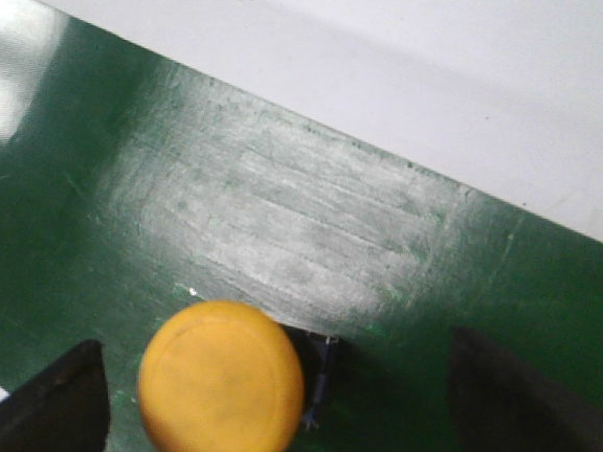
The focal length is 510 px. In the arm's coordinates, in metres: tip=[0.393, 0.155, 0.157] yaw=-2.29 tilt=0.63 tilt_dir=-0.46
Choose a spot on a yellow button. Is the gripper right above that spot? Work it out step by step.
Yellow button: pixel (220, 382)
Where the gripper would land: (285, 375)
Offset right in the image ≈ -0.010 m
Offset up in the image ≈ -0.001 m
Image right, in the arm's axes = (cos(yaw), sin(yaw)) = (cos(-2.29), sin(-2.29)) = (-0.659, -0.752)
Image up, in the arm's axes = (-sin(yaw), cos(yaw)) = (0.752, -0.659)
Move = offset right · image right + offset up · image up = -0.010 · (-0.659, -0.752) + (-0.001) · (0.752, -0.659) = (0.006, 0.008) m
New position = tip + move = (0.393, 0.155) + (0.006, 0.008) = (0.399, 0.163) m
Length of the move = √(0.006² + 0.008²) = 0.010 m
Lined up (within 0.02 m)? 0.010 < 0.02, so yes
